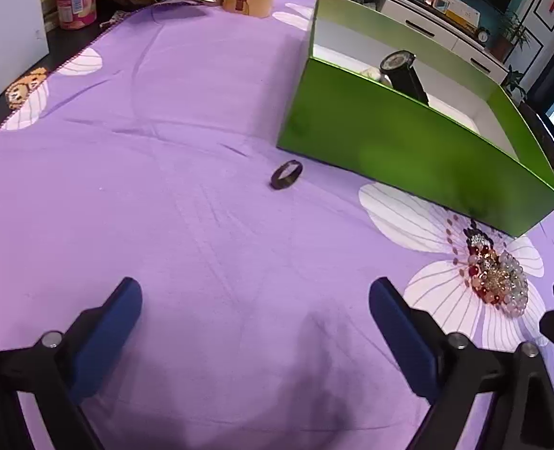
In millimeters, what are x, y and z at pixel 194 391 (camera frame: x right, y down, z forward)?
(-35, 76, 112)

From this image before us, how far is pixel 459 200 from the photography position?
207 millimetres

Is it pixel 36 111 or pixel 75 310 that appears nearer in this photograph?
pixel 75 310

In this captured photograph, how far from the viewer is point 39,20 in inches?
6.08

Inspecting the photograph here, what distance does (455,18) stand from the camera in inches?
57.44

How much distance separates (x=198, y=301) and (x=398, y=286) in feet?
0.386

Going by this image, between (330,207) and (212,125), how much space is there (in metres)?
0.098

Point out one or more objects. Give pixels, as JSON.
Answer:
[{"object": "dark ring", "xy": [286, 174]}]

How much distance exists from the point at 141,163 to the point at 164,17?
0.235 m

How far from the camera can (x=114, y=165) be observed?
15.5 centimetres

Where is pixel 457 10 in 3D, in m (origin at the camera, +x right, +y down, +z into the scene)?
(1.406, -1.528, 1.411)

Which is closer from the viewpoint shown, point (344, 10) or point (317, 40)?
point (344, 10)

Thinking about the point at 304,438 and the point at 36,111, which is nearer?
the point at 304,438

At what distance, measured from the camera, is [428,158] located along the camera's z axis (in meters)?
0.179

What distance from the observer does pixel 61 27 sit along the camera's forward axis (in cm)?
21.7

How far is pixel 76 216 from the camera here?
0.133 meters

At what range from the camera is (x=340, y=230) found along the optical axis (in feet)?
0.581

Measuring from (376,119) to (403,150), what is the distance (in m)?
0.032
